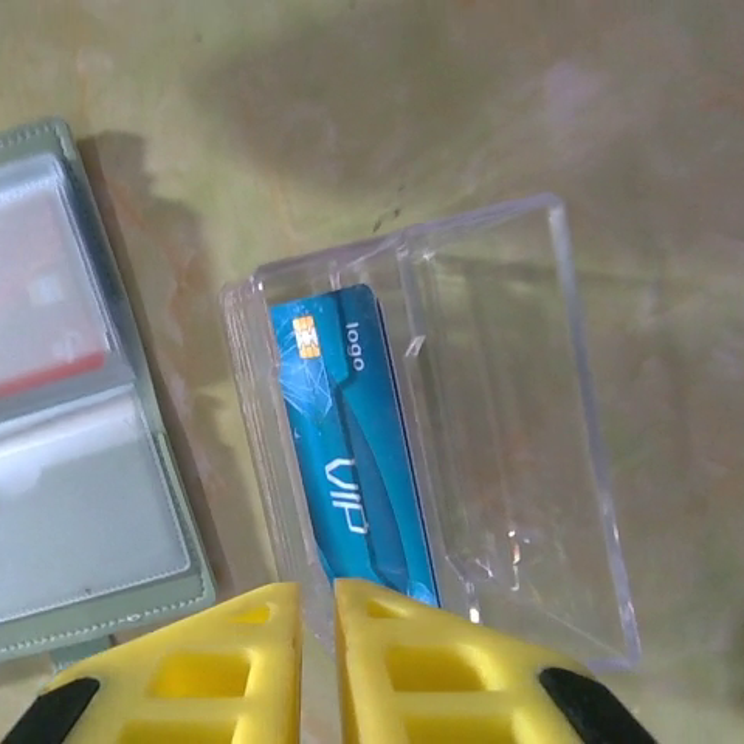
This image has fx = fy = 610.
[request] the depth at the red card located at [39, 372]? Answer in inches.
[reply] The camera is separated from the red card located at [39, 372] by 7.2 inches.
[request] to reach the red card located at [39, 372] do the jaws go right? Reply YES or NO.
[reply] NO
